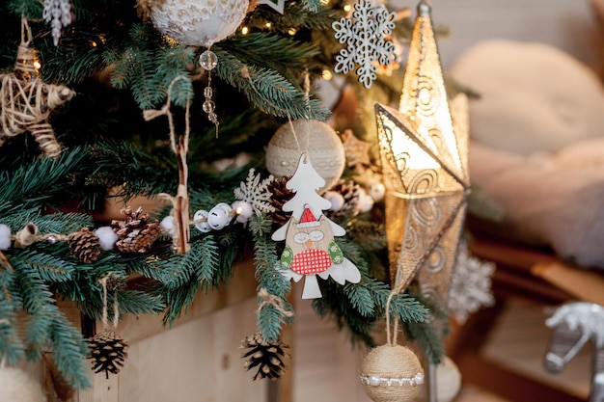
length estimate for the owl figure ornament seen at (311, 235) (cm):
12.2
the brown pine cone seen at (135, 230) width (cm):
4.0
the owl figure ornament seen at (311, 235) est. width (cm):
6.1
